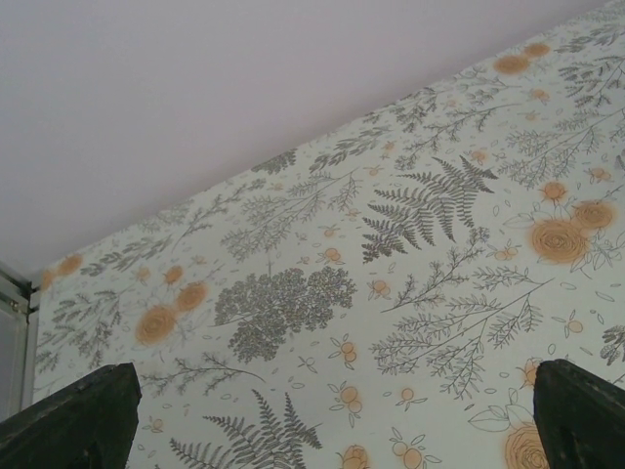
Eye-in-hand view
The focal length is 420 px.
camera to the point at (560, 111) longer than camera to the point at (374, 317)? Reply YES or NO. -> YES
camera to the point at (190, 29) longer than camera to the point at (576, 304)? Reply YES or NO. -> YES
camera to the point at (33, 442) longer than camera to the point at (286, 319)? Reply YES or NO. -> NO
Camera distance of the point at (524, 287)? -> The camera is 32.7 cm from the point at (524, 287).
